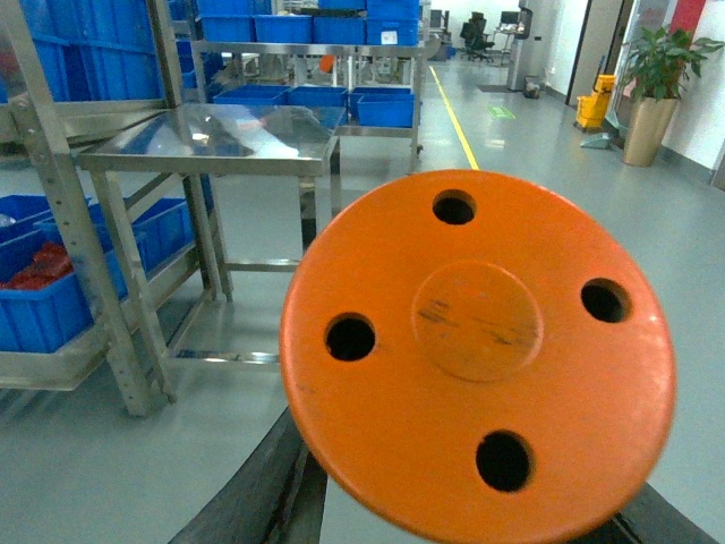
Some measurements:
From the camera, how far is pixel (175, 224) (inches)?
68 inches

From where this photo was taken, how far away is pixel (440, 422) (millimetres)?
74 millimetres

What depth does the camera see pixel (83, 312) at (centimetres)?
116 centimetres

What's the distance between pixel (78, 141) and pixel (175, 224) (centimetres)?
69 centimetres

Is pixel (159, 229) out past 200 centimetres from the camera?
no

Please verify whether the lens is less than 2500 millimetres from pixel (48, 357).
yes

